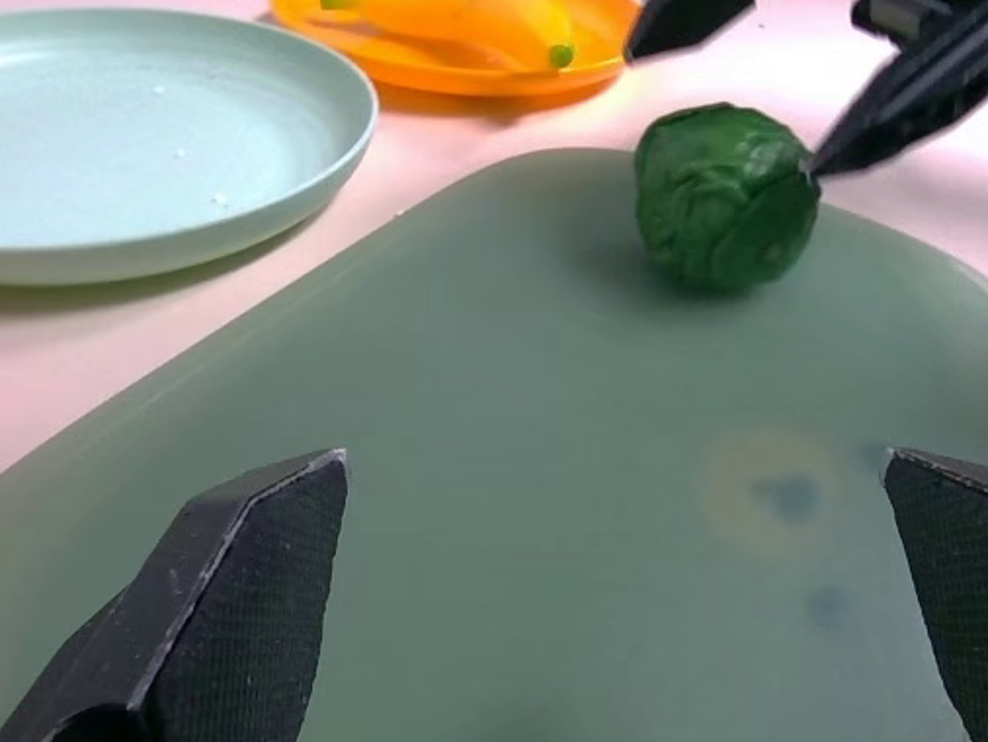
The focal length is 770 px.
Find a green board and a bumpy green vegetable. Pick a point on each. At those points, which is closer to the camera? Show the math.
Green board: at (653, 649), depth ≈ 15.4 cm
Bumpy green vegetable: at (727, 196), depth ≈ 22.0 cm
Compare the depths: 15.4 < 22.0
Closer: green board
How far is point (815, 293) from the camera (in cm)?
25.5
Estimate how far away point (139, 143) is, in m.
0.292
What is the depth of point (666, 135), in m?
0.231
